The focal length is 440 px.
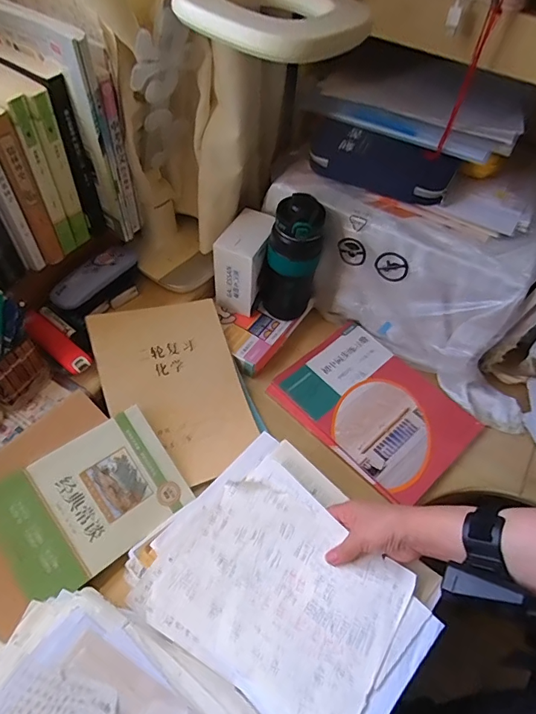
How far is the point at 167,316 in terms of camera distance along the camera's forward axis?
0.72 m

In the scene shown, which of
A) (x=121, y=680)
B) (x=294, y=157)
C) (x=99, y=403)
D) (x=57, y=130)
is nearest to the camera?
(x=121, y=680)

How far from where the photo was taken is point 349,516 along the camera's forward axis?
52.8 cm

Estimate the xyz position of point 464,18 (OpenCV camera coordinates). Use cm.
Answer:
(24.0, -41.5, 53.8)

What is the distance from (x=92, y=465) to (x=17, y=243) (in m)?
0.33

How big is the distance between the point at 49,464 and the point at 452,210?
674 mm

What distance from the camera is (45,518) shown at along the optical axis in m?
0.56

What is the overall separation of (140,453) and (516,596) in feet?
1.55

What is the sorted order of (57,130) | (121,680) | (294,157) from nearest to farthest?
1. (121,680)
2. (57,130)
3. (294,157)

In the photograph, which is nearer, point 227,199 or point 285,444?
point 285,444

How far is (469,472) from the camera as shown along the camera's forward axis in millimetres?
700

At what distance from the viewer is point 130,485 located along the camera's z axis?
60.7 centimetres

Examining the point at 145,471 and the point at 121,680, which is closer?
the point at 121,680

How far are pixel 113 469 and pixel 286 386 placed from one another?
0.987ft

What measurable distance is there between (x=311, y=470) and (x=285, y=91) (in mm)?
600

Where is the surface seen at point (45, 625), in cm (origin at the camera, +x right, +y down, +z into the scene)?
(-24.6, 29.6, 48.5)

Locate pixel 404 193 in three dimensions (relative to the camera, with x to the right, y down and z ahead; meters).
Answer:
(0.211, -0.253, 0.681)

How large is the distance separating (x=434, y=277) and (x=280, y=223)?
24.4 cm

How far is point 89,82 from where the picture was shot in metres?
0.52

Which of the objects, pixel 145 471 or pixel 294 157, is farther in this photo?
pixel 294 157

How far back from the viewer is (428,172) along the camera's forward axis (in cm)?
66.1

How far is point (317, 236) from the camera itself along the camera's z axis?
651mm

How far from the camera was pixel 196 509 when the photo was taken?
561mm
